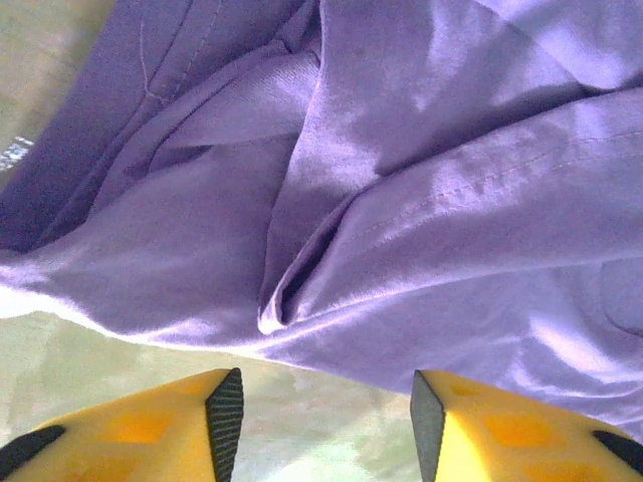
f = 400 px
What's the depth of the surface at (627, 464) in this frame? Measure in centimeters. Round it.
5 centimeters

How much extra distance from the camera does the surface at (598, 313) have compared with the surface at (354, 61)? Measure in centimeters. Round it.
12 centimeters

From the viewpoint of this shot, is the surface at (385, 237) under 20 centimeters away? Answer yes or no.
Yes

